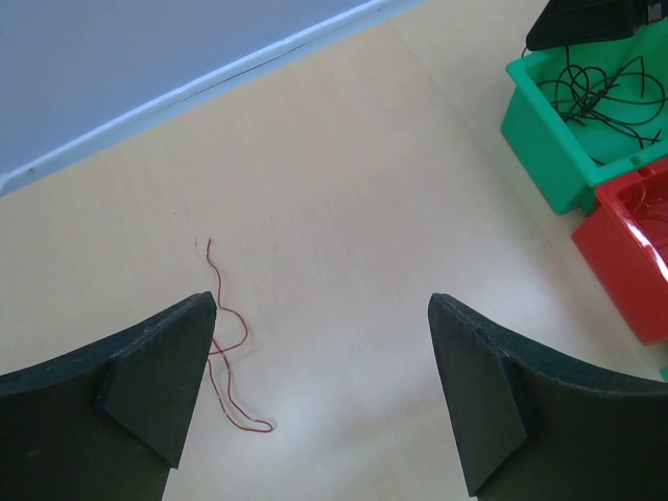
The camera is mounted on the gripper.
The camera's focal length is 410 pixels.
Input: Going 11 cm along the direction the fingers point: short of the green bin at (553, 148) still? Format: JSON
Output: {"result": true}
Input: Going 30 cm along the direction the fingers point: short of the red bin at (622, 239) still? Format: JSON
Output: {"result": false}
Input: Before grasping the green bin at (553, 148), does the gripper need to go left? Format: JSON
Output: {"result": false}
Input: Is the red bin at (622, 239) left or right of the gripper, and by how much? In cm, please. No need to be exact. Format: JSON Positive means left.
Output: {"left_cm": -20}
